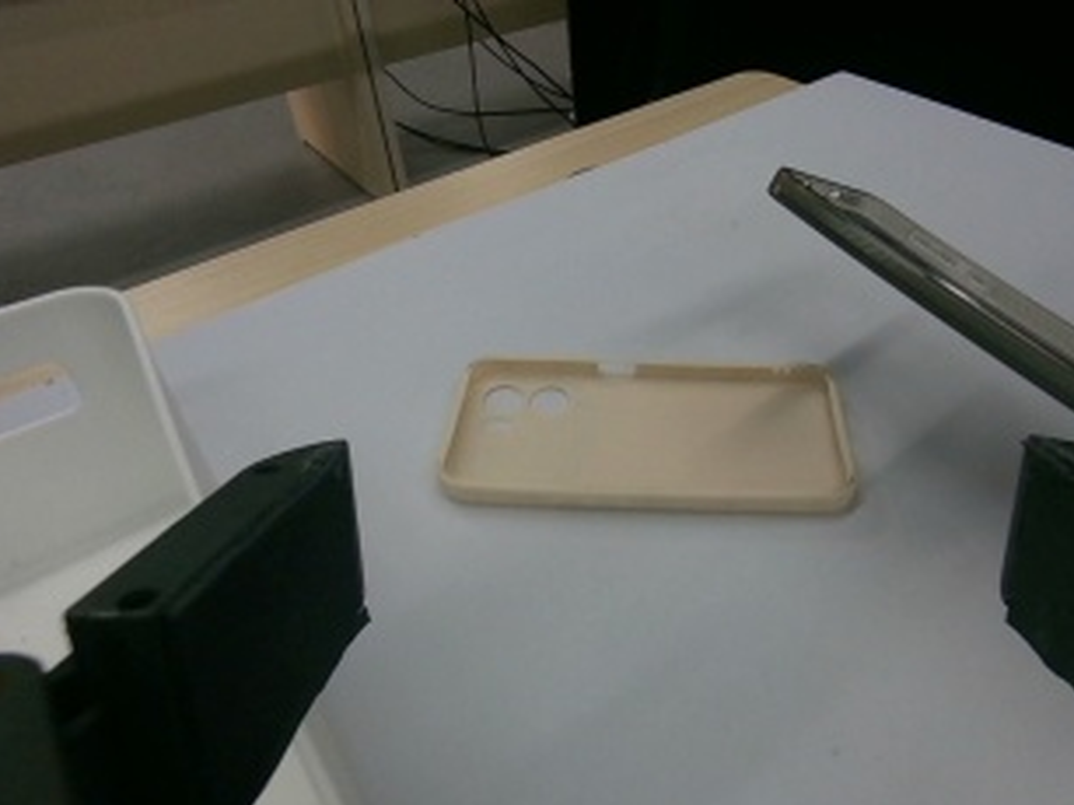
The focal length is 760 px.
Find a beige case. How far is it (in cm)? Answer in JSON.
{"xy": [645, 439], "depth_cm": 32.8}
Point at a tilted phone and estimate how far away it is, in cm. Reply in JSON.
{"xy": [974, 316], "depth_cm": 23.9}
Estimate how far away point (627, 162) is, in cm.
52.3
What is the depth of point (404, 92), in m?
2.266
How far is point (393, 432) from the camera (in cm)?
33.3
